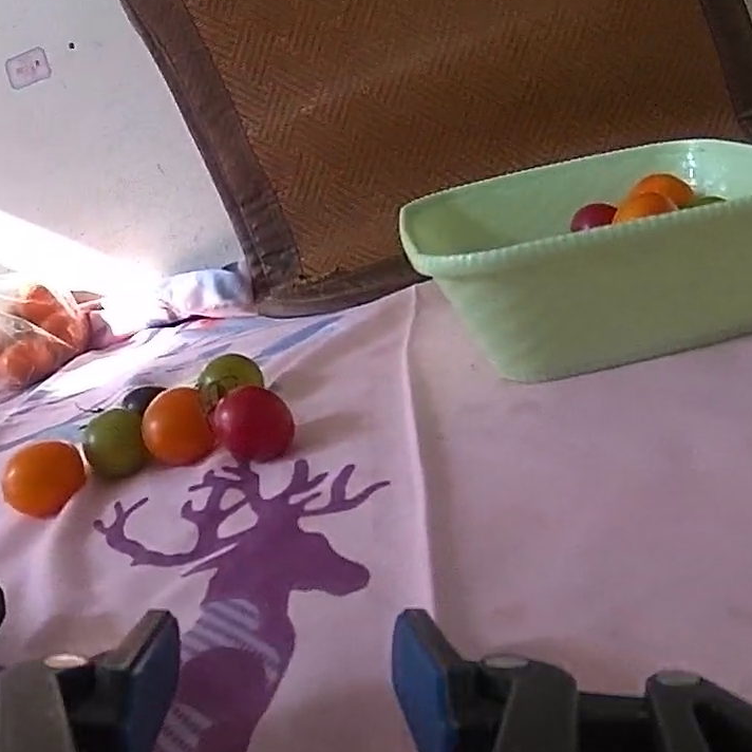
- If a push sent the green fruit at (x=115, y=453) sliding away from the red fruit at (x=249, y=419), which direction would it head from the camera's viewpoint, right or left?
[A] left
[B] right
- [A]
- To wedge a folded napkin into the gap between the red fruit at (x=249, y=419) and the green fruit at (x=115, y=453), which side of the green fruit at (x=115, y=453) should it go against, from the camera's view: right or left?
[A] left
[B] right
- [B]
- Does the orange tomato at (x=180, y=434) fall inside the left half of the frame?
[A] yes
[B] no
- [A]
